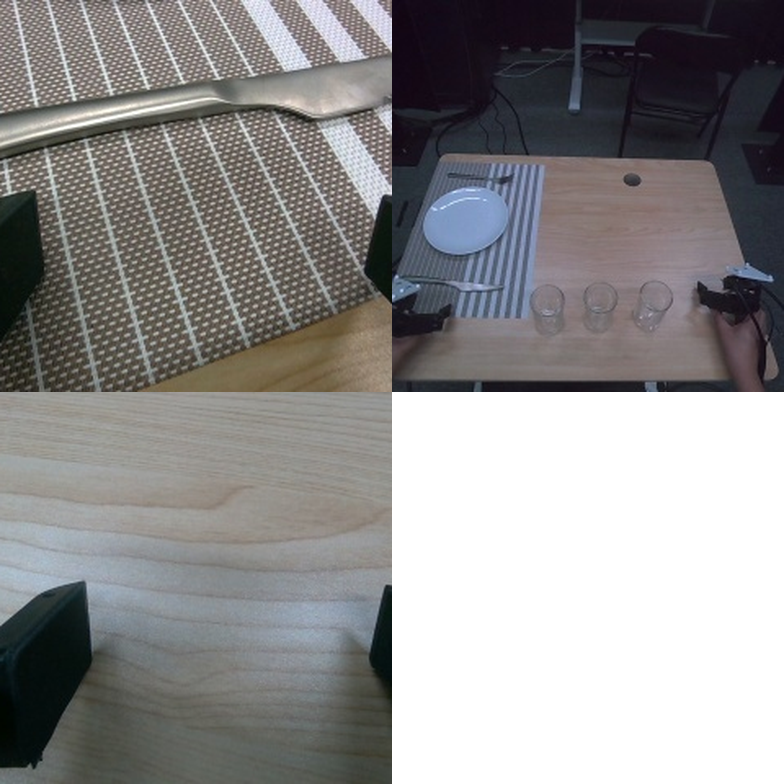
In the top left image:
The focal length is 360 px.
farther of the steel knife at x=169, y=111 and the surface at x=44, y=273 ... steel knife at x=169, y=111
the striped placemat at x=152, y=245 depth estimate (cm) ... 10.1
distance camera to the surface at x=110, y=195 (cm) ... 10.6
estimated depth of the surface at x=182, y=126 (cm) ... 11.9
depth of the surface at x=280, y=65 (cm) ... 13.5
